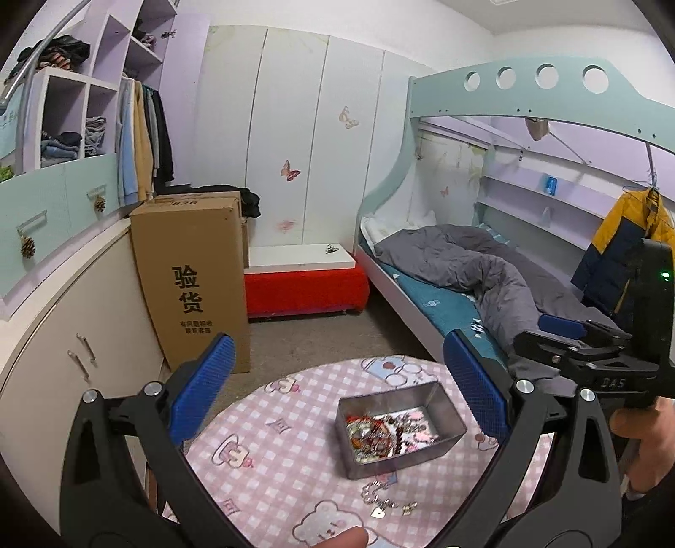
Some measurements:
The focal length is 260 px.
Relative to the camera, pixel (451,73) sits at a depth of 43.0 in.
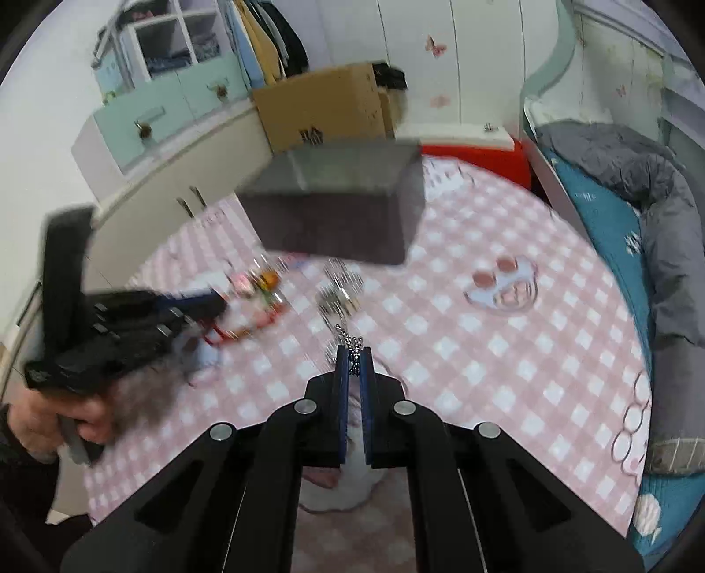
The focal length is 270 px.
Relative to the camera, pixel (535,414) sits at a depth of 4.5 in.
